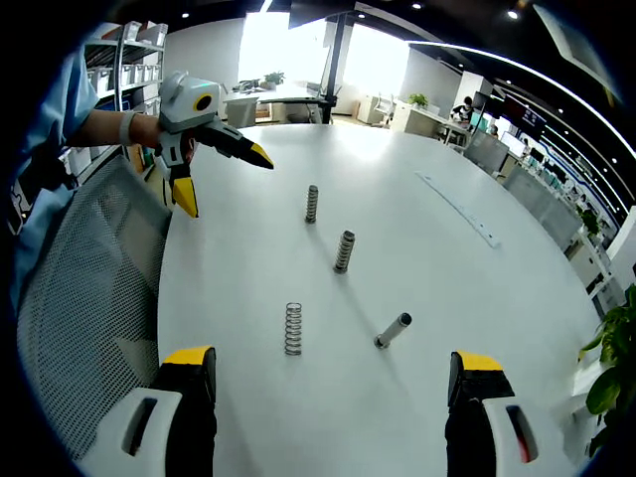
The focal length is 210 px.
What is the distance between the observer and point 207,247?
0.829 feet

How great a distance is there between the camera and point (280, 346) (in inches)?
7.38

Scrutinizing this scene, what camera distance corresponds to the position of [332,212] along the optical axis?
0.336 meters

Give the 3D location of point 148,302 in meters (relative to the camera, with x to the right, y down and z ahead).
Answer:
(-0.242, 0.067, 0.205)

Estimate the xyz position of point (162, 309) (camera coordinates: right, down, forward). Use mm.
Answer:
(-190, 65, 183)

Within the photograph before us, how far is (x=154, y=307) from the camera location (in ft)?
0.695

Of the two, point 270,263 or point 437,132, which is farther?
point 437,132

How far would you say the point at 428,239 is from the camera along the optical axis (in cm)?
32.5

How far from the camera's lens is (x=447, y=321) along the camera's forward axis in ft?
0.740

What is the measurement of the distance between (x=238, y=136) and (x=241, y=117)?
2589 mm

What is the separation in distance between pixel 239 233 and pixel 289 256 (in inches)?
3.31

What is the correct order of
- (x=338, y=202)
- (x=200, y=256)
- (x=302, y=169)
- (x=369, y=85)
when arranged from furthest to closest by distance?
(x=369, y=85) > (x=302, y=169) > (x=338, y=202) > (x=200, y=256)

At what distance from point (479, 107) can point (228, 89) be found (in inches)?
185.45

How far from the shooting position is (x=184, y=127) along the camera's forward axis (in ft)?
0.610

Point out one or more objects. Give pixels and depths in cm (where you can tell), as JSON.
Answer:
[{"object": "spring", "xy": [293, 327], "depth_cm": 20.2}, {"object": "mesh chair", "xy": [89, 327]}]

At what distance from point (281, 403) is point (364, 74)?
5.136 meters

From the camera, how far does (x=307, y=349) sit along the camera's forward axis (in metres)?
0.189

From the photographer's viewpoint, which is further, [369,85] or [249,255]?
[369,85]
